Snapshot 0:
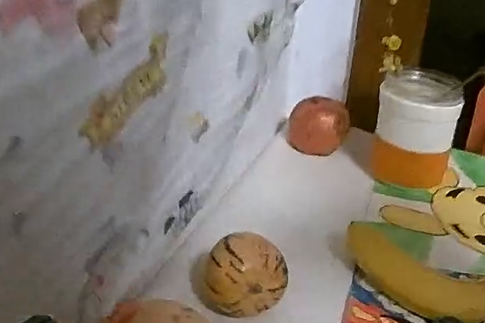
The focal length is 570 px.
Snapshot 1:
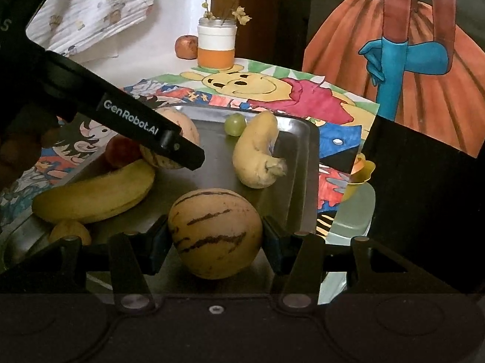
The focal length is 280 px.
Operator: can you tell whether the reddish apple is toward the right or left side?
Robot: Left
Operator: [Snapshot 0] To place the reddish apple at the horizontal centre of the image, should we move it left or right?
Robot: Left
